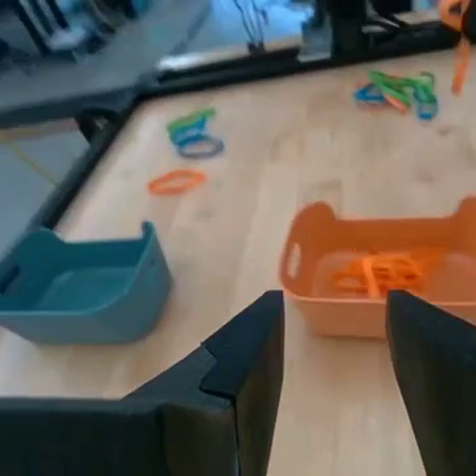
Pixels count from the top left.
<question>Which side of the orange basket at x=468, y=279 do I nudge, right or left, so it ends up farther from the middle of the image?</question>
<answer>left</answer>
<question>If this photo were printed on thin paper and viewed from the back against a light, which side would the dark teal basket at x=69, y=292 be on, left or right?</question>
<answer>right</answer>
